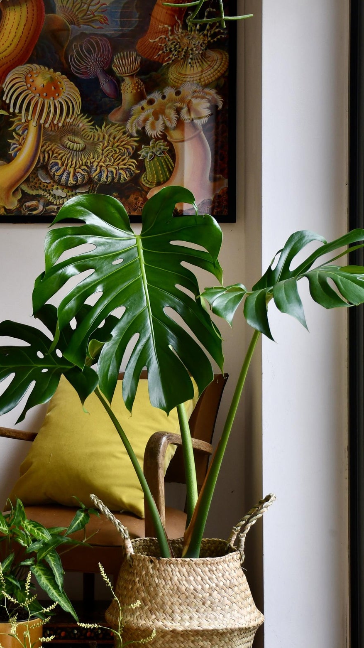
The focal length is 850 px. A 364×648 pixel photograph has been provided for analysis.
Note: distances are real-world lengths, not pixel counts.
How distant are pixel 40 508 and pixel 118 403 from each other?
373 millimetres

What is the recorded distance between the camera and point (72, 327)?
2.12 meters

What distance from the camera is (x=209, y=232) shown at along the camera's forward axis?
1648mm

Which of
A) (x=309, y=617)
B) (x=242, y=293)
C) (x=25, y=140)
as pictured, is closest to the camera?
(x=242, y=293)

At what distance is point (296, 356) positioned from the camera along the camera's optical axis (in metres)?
2.21

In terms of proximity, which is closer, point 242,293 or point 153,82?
point 242,293

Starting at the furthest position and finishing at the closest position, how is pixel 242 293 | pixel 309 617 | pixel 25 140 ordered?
pixel 25 140 > pixel 309 617 > pixel 242 293

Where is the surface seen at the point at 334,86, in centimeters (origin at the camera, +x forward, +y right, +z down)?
(224, 39, -61)

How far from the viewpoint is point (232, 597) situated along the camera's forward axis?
1720 millimetres

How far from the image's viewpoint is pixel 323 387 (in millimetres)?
2203

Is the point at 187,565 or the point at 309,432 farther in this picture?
the point at 309,432

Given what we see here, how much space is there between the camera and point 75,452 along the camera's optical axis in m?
2.22

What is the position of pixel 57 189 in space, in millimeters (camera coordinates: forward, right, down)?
(2621, -385, -414)

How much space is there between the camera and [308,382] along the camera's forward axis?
7.24 ft

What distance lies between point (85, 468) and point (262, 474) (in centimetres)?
46

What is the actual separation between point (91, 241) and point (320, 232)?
794 mm

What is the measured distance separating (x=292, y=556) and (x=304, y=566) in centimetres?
4

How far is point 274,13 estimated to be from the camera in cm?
225

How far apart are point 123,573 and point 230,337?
1013mm

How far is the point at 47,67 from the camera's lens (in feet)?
8.62

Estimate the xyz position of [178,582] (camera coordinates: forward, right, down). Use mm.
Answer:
(1691, -7, 518)

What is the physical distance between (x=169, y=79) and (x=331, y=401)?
1133 mm

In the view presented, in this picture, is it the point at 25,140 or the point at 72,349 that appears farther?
the point at 25,140
